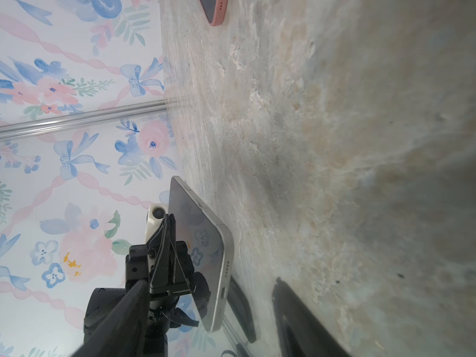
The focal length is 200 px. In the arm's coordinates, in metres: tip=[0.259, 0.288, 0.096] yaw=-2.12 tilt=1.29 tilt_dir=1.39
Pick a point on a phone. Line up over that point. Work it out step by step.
Phone: pixel (212, 14)
Going straight down, the gripper lands at: (345, 242)
Error right in the image ≈ -0.188 m
Error up in the image ≈ 0.068 m
Image right, in the arm's axes = (cos(yaw), sin(yaw)) = (cos(-2.12), sin(-2.12)) = (-0.522, -0.853)
Image up, in the arm's axes = (-sin(yaw), cos(yaw)) = (0.853, -0.522)
Move = error right × image right + error up × image up = -0.188 × (-0.522, -0.853) + 0.068 × (0.853, -0.522) = (0.156, 0.125) m
New position = tip + move = (0.259, 0.288) + (0.156, 0.125) = (0.415, 0.413) m
Length of the move = √(0.156² + 0.125²) = 0.200 m
Lined up before moving (within 0.02 m)? 0.200 ≥ 0.02, so no
